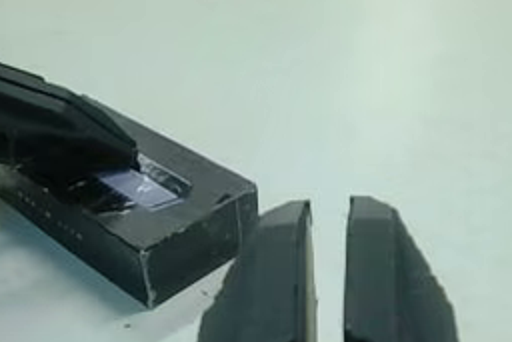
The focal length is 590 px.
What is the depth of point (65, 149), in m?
0.217
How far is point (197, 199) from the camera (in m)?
0.215
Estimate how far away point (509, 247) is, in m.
0.246
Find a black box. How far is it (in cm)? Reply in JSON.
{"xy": [161, 225], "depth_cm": 20.2}
